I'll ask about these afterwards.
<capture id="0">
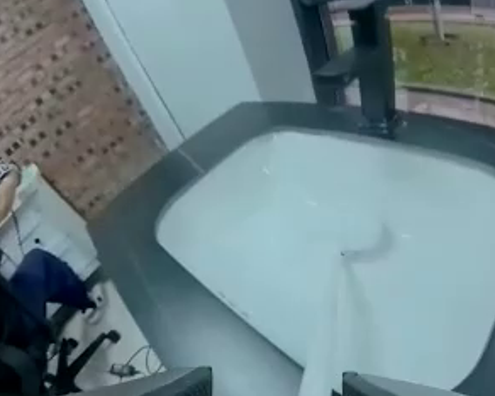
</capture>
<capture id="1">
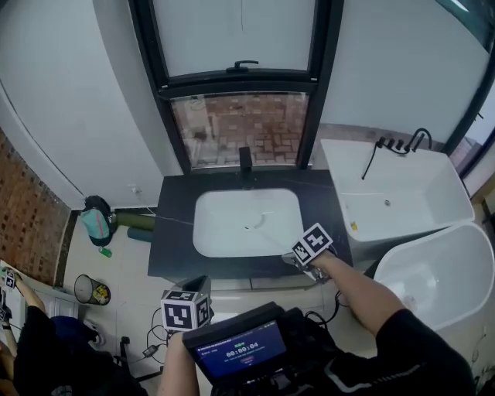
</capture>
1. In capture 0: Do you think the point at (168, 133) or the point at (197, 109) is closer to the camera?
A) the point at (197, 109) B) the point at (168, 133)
A)
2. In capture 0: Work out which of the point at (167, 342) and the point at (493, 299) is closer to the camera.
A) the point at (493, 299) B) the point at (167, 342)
A)
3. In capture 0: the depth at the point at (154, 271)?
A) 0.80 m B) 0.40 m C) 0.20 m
B)
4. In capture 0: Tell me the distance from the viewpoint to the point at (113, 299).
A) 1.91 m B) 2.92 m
A)
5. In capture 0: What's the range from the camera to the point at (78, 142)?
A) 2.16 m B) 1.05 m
A)
